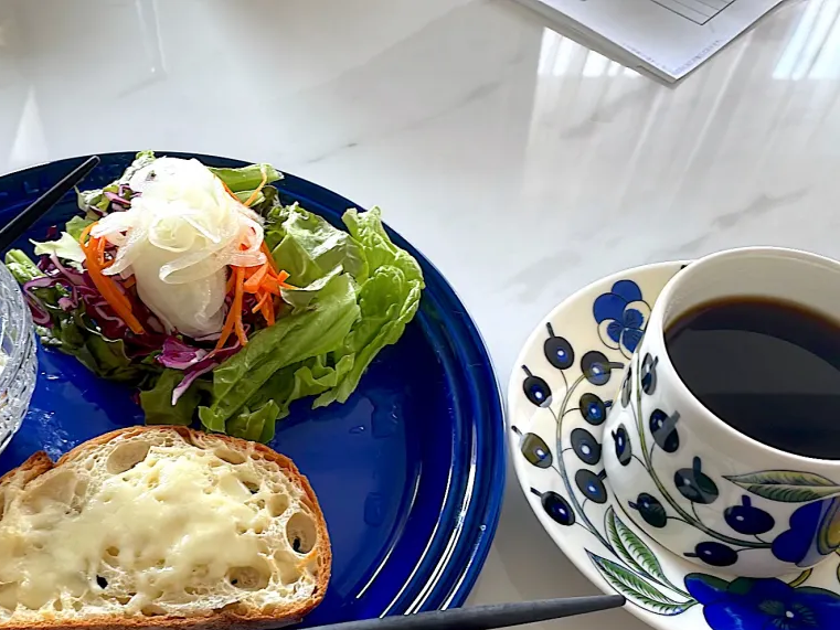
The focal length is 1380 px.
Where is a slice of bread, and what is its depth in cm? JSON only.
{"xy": [133, 546], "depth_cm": 43.5}
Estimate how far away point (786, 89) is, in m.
0.623
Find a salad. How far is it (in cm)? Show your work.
Position in the image: (218, 295)
Edges: (9, 268), (410, 318)
Span in the image = sqrt((410 - 9)^2 + (318 - 268)^2) = 404 px
Actual span: about 14.1 cm
Distance from the camera = focal length * actual span / span in the image = 1380 * 14.1 / 404 = 48.2 cm
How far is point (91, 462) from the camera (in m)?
0.453
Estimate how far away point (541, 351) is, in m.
0.472
